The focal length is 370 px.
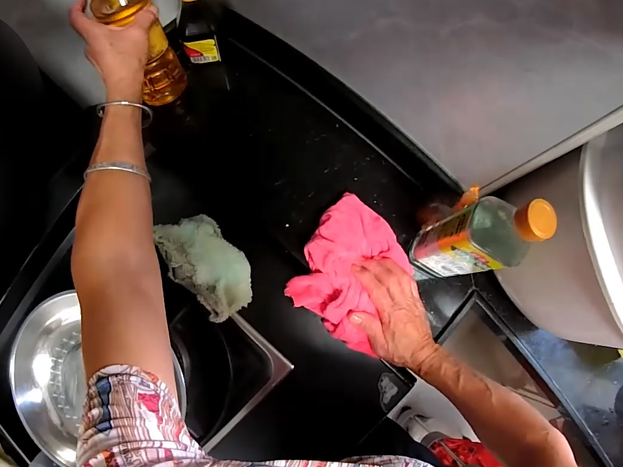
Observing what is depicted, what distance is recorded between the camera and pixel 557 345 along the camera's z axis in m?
0.468

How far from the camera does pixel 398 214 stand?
1.614 ft

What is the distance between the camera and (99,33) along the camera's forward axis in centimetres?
29.7

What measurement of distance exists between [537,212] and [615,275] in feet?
0.326

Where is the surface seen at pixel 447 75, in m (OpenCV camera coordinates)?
(0.132, -0.154, 0.315)

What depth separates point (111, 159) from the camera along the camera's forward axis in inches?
11.17

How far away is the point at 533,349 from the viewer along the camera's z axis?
1.532 ft

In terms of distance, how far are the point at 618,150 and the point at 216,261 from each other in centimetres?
43.7

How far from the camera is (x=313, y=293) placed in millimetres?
434

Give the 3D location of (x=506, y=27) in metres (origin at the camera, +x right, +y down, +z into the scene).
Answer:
(0.147, -0.158, 0.217)

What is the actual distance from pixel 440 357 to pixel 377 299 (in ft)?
0.348

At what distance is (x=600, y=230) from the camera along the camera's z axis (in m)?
0.237

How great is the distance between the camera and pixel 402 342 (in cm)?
40.9

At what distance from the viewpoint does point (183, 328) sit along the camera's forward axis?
1.480 feet

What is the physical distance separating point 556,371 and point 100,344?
24.13 inches

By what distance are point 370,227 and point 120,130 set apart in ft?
1.020

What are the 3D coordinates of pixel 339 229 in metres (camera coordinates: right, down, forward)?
(0.033, -0.005, 0.440)
